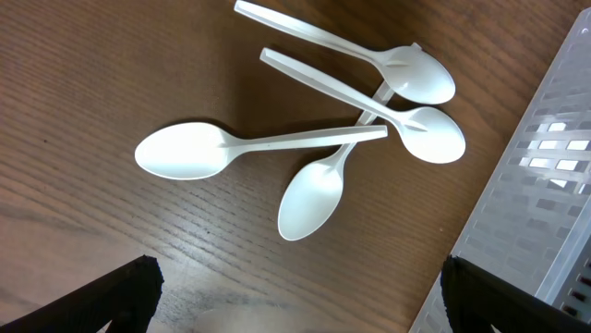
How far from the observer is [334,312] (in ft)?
0.77

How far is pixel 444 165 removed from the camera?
0.759 ft

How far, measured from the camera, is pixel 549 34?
0.756 feet

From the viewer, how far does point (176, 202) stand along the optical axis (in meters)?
0.21

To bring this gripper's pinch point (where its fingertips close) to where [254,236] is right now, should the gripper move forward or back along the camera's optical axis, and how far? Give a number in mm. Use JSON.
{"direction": "forward", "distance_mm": 124}

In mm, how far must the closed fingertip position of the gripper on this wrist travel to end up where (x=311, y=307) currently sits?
155

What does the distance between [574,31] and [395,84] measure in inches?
5.91

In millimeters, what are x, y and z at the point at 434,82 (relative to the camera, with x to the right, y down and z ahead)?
(99, -61, 215)

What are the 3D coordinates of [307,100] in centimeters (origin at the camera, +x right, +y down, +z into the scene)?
(0.7, -4.7, 21.3)

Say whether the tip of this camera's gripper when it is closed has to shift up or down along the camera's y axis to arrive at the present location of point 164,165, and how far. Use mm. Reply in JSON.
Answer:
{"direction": "up", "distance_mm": 35}

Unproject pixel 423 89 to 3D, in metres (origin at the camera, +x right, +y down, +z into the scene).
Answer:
(0.090, -0.056, 0.215)

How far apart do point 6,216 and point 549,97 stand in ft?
1.27

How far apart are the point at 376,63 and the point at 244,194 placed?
13.2 cm

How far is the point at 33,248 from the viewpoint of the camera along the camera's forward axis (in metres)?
0.20

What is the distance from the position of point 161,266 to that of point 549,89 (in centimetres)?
31.4

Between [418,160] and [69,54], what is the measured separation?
0.25m

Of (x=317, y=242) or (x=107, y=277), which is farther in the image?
(x=317, y=242)

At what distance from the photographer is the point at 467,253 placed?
0.734 feet

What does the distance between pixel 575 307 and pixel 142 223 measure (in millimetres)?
256

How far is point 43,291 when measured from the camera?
206 millimetres

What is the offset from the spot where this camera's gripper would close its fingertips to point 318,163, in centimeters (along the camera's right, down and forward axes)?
(1.5, -3.6, 11.6)

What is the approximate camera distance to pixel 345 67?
214mm

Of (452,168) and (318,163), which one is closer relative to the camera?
(318,163)

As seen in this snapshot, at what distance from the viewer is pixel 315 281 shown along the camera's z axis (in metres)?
0.23
